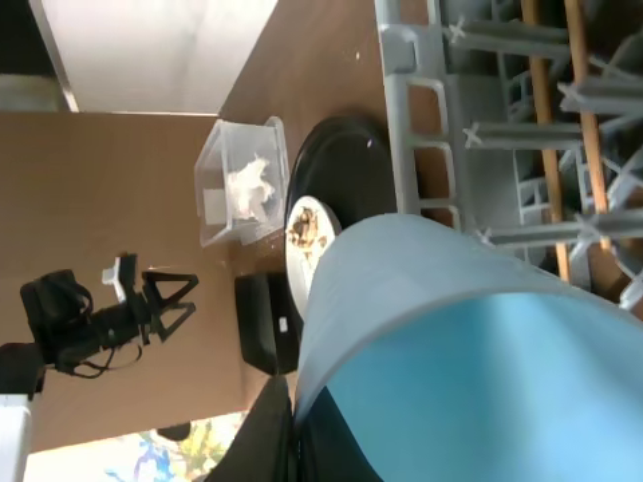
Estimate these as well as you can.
Looking through the camera, pixel (188, 255) is about 111.4 centimetres away.
Pixel (525, 400) appears at a camera distance of 12.5 centimetres.
The distance between the camera and pixel (303, 224) comes out to 63.3 centimetres.
Between pixel (221, 39) and pixel (20, 91), the one more in the foreground is pixel (221, 39).
Relative to the camera, pixel (448, 19) sits at a depth of 28.9 centimetres.
